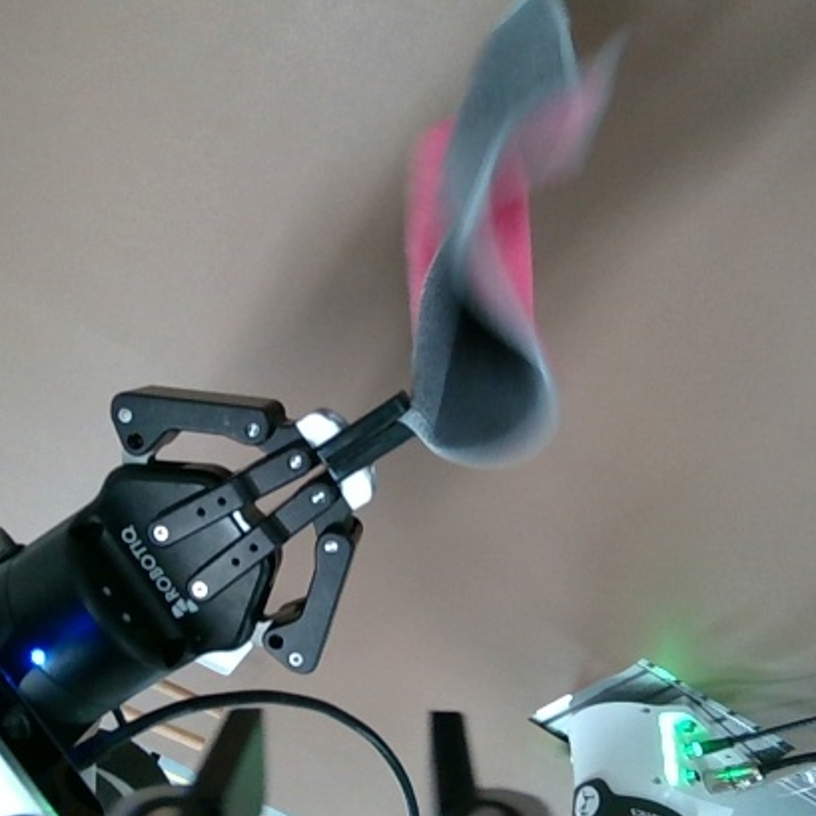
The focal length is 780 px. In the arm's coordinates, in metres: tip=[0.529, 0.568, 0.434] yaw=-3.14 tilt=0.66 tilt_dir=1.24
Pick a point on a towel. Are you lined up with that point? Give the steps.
Towel: at (485, 294)
Where the gripper would land if it went straight down: (483, 316)
Offset right in the image ≈ 0.000 m
Offset up in the image ≈ 0.007 m
Image right, in the arm's axes = (cos(yaw), sin(yaw)) = (cos(-3.14), sin(-3.14)) = (-1.000, -0.002)
Image up, in the arm's axes = (-sin(yaw), cos(yaw)) = (0.002, -1.000)
Move = offset right · image right + offset up · image up = 0.000 · (-1.000, -0.002) + 0.007 · (0.002, -1.000) = (0.000, -0.007) m
Goal = tip + move = (0.529, 0.568) + (0.000, -0.007) = (0.529, 0.561) m
Length of the move = √(0.000² + (-0.007)²) = 0.007 m
Lined up (within 0.02 m)? 0.007 < 0.02, so yes
